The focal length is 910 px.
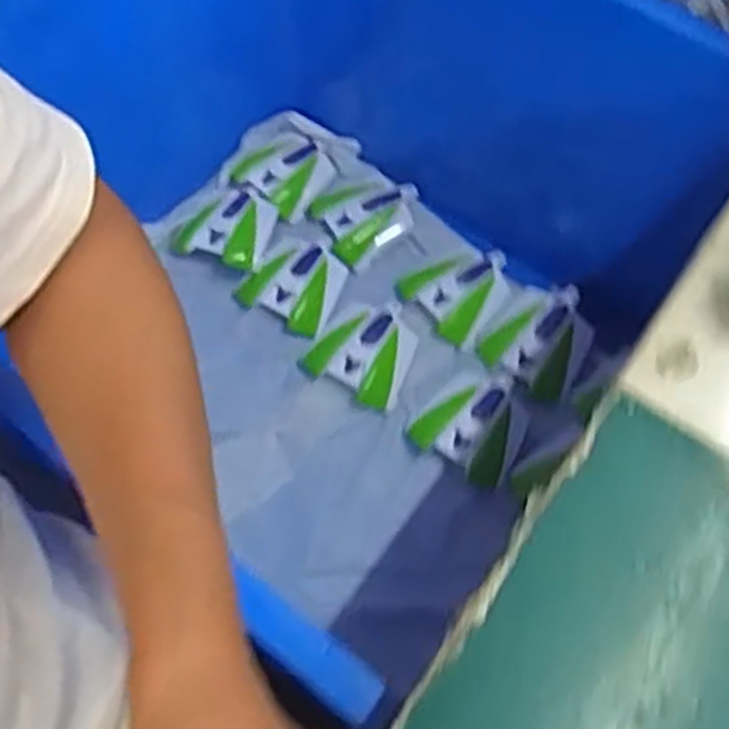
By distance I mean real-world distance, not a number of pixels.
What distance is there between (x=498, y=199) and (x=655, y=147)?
0.695ft

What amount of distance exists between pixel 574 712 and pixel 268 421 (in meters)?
0.503

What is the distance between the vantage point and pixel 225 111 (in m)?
0.973

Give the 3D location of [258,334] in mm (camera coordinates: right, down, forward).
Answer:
(-101, -30, 866)

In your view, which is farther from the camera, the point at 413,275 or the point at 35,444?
the point at 413,275

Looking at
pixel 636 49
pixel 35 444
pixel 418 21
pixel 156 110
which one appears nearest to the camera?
pixel 35 444

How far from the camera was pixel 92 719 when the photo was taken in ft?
1.445

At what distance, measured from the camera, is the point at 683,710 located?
14.35 inches

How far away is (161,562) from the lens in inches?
11.22

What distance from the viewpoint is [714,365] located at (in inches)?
16.97

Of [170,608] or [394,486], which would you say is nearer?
[170,608]

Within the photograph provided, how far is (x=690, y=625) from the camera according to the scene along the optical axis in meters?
0.379

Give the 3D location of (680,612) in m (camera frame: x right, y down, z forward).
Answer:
(0.129, 0.101, 0.382)

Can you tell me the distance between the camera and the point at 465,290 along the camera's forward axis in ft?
2.844

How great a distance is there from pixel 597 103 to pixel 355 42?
24.4cm

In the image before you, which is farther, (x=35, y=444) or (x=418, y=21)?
(x=418, y=21)

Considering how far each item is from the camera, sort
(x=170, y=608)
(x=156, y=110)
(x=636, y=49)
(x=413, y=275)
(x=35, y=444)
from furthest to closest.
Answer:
1. (x=156, y=110)
2. (x=413, y=275)
3. (x=636, y=49)
4. (x=35, y=444)
5. (x=170, y=608)

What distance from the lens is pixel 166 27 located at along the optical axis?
90.4cm

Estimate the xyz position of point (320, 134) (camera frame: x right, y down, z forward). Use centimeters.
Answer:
(-4.7, -24.6, 94.8)

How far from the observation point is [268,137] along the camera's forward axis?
37.77 inches

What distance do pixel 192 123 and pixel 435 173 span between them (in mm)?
279

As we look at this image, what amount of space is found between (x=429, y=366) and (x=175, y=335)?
50.8cm

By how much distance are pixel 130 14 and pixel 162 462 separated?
71.8 cm
